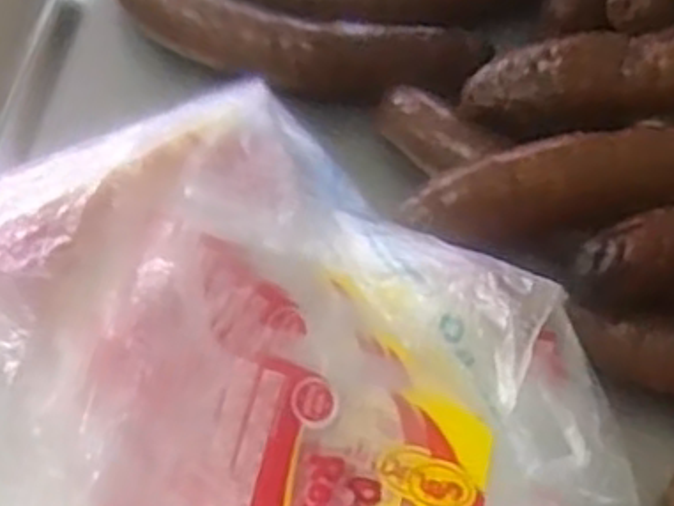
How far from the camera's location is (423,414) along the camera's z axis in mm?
483

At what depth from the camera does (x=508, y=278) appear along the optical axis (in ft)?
1.43

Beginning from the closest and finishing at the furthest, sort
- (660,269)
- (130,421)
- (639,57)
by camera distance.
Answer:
1. (130,421)
2. (660,269)
3. (639,57)

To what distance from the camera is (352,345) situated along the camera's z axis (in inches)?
19.56

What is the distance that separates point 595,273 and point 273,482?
0.549 ft

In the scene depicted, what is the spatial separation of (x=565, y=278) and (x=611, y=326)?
1.25 inches

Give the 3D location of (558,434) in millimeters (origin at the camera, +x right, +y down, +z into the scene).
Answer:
(88, 72, 418)

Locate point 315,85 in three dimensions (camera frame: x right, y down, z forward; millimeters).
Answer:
(-12, -93, 600)

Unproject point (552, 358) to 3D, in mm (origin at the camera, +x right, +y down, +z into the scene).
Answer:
(99, 48, 486)

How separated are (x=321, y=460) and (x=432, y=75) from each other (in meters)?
0.24

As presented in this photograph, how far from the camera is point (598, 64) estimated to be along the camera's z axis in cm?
51.5

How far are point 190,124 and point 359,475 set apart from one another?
17.6cm

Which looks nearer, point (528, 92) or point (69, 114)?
point (528, 92)

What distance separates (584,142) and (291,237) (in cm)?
14.9

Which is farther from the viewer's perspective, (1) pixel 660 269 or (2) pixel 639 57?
(2) pixel 639 57

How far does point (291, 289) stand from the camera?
1.654 ft

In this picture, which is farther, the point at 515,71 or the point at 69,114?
the point at 69,114

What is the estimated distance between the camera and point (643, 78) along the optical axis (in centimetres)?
50.7

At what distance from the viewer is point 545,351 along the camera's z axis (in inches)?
19.21

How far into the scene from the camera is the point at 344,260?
1.420 ft

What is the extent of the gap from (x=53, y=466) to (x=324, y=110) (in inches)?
11.00

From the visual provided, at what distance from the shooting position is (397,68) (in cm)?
59.9

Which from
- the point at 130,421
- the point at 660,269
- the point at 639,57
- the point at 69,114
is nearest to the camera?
the point at 130,421
